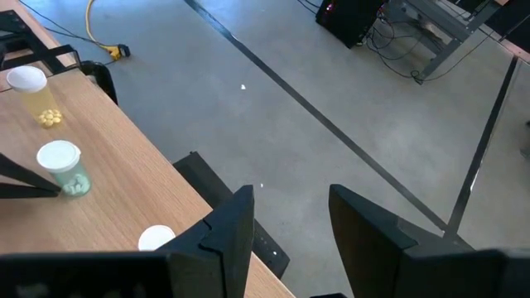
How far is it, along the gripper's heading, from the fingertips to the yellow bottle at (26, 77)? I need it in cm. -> 14.6 cm or so.
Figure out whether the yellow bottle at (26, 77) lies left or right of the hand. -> The answer is left.
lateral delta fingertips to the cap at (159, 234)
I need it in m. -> Something like 0.095 m left.
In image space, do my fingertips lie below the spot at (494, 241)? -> No.
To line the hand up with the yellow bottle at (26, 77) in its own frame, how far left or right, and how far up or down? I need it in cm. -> Go 22.7 cm left and 3.3 cm up.
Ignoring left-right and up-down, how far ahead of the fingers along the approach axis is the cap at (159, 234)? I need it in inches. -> 2.8 in.
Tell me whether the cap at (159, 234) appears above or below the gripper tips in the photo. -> The cap at (159, 234) appears below the gripper tips in the photo.
